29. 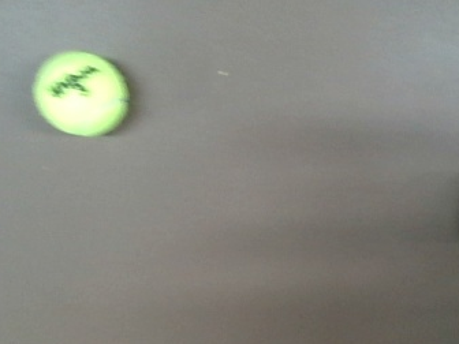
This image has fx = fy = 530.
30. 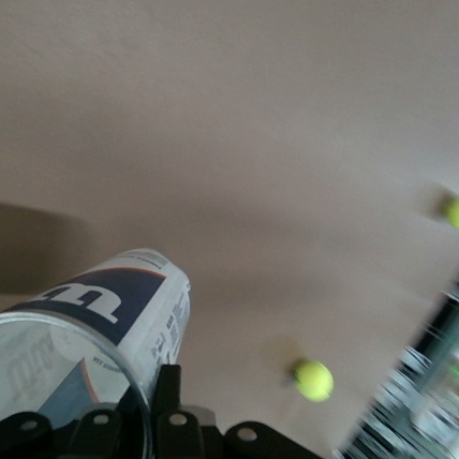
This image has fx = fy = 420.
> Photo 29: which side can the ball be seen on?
left
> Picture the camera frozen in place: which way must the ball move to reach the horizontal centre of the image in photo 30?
left
